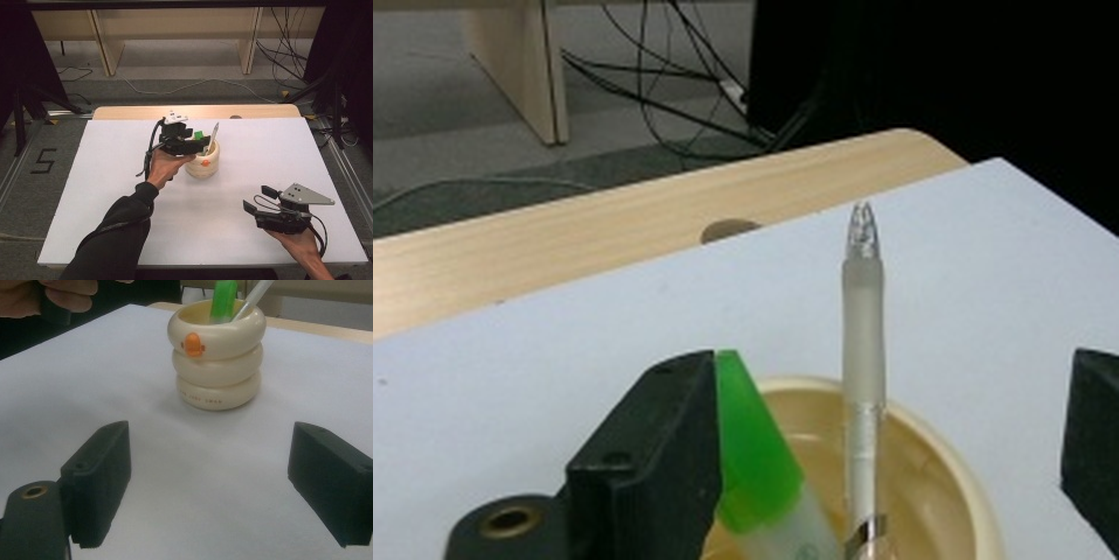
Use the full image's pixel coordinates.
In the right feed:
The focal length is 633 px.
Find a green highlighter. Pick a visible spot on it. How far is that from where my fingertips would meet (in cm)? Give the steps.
Where the fingertips would meet: pixel (898, 386), depth ≈ 11.2 cm
Green highlighter: pixel (771, 488), depth ≈ 15.6 cm
Forward = object depth - fingertip depth = 15.6 - 11.2 = 4.4 cm
Right of the fingertips ≈ -2.7 cm
Down from the fingertips ≈ 2.8 cm
Distance = sqrt(forward^2 + right^2 + down^2) = sqrt(4.4^2 + (-2.7)^2 + 2.8^2) = 5.9 cm
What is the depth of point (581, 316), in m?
0.310
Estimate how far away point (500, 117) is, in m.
1.660
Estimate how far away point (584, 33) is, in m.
2.004
